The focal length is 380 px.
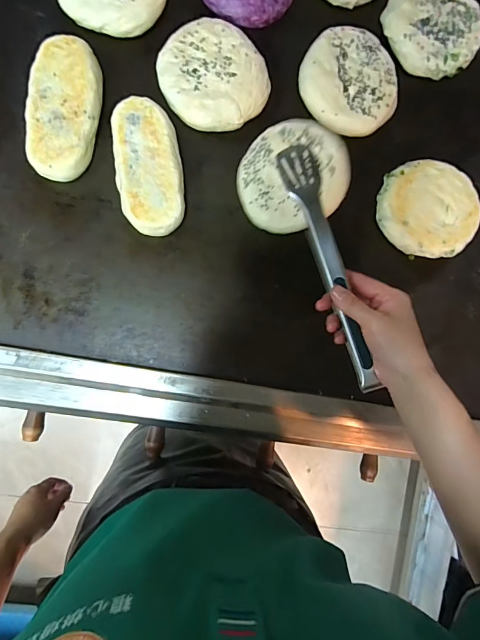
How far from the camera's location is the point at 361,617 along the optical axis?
0.739 ft

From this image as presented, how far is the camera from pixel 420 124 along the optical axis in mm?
483

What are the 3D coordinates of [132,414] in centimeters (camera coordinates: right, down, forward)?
(-12.8, 11.2, 44.7)

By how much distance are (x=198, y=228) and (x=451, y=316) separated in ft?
1.104

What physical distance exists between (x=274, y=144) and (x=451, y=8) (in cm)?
29.6

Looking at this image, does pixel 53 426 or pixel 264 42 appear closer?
pixel 264 42

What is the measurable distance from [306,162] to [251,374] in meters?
0.247

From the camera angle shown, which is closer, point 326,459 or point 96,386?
point 96,386

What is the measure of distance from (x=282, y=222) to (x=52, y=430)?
1251mm

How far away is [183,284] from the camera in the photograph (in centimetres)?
43.4

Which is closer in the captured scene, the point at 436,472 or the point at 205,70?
the point at 436,472

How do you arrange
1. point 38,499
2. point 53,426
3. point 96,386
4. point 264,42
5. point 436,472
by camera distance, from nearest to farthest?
point 436,472 < point 96,386 < point 264,42 < point 38,499 < point 53,426

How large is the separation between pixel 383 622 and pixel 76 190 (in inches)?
18.36

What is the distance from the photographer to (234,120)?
42.9 cm

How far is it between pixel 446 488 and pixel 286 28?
21.48 inches

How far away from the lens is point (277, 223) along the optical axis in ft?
1.388

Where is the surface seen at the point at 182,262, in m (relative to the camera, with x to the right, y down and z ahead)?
(-0.067, -0.066, 0.434)

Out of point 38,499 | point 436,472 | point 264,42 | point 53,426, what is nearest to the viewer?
point 436,472

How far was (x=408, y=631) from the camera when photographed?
22.3cm

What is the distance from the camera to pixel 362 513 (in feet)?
4.667

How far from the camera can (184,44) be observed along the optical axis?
1.381 ft

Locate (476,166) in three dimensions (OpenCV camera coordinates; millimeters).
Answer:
(314, -203, 500)

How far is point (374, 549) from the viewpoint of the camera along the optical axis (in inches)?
58.68
